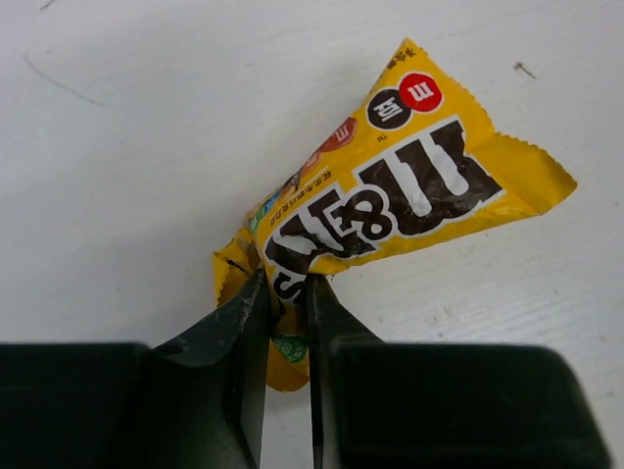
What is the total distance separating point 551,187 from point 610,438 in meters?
0.130

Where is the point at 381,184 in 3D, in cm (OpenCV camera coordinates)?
(1.9, -1.3, 10.4)

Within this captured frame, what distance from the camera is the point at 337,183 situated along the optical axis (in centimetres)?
10.9

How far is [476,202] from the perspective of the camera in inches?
3.91

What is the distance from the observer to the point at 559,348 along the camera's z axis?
0.158 m

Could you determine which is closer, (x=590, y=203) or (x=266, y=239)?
(x=266, y=239)

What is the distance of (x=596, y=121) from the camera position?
15.7cm

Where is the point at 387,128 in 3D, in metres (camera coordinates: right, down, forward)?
(0.020, -0.029, 0.104)

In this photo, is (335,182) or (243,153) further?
(243,153)

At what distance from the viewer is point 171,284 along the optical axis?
0.518ft

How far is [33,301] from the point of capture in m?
0.158

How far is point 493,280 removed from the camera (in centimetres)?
15.8

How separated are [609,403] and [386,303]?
101 mm

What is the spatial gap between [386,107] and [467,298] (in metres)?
0.091

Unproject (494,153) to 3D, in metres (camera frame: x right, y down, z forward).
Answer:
(0.047, -0.021, 0.099)

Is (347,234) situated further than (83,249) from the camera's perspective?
No

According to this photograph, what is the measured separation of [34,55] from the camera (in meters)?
0.158

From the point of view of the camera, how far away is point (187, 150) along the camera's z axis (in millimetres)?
158

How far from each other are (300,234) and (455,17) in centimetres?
11.6

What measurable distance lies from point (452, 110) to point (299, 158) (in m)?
0.071

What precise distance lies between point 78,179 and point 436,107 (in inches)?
5.60
